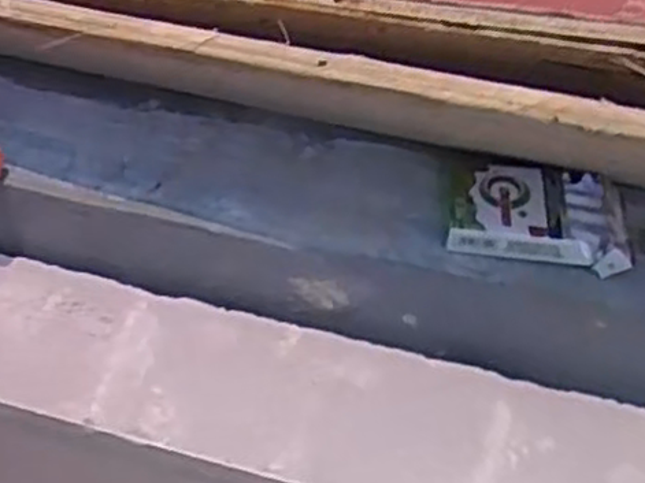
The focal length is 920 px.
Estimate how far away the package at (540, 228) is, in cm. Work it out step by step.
Edge pixels: (450, 209), (628, 234)
Physical size ≈ 10.6 cm
Apparent size = sqrt((628 - 450)^2 + (234 - 209)^2) = 180 px
Depth = focal length * physical size / apparent size = 920 * 10.6 / 180 = 54.2 cm
